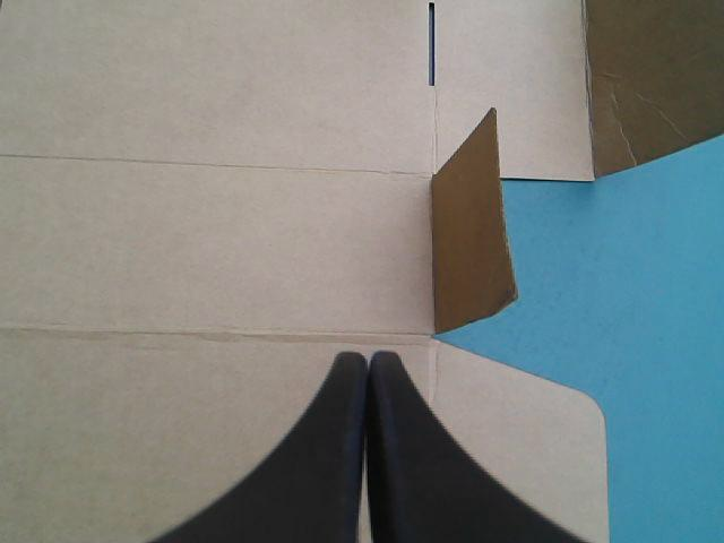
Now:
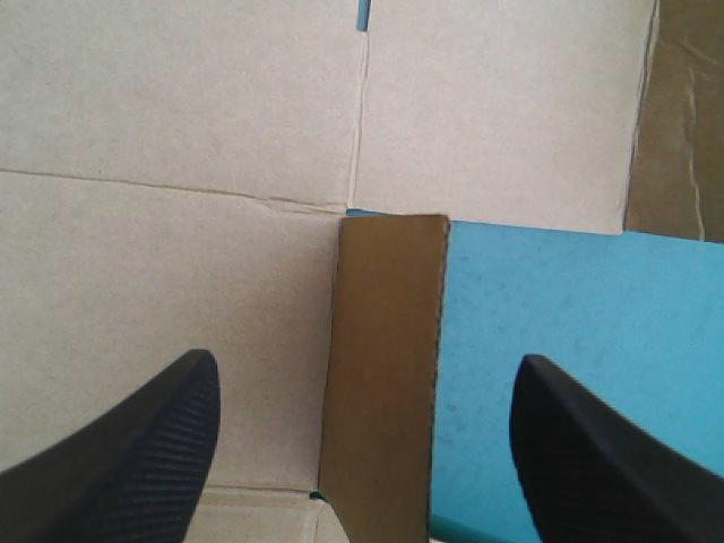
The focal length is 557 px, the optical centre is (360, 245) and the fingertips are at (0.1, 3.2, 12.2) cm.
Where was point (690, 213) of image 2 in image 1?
[627, 154]
